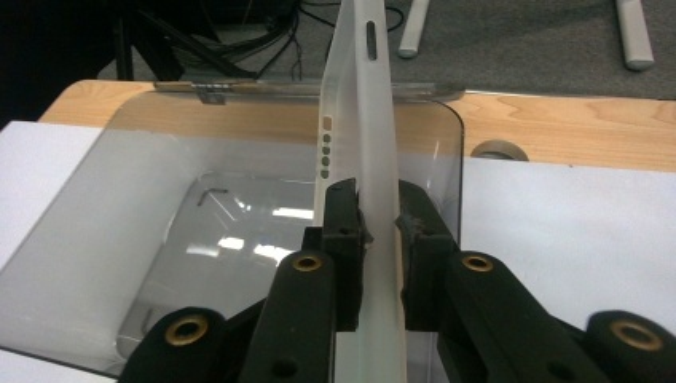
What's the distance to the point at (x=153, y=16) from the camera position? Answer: About 125.1 centimetres.
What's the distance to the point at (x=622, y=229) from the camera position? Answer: About 24.4 centimetres.
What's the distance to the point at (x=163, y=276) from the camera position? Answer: About 27.6 centimetres.
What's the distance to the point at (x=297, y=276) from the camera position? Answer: About 6.9 centimetres.
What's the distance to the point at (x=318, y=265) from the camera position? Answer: About 7.3 centimetres.
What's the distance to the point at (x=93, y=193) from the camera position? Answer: About 22.5 centimetres.
